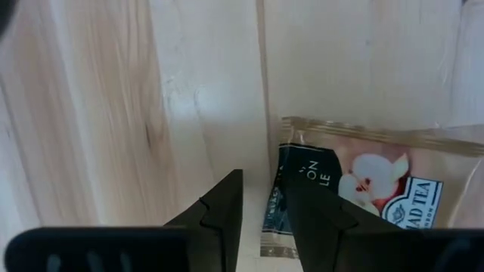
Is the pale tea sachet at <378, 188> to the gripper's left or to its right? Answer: Hmm, right.
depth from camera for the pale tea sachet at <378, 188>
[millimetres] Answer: About 102 millimeters from the camera.
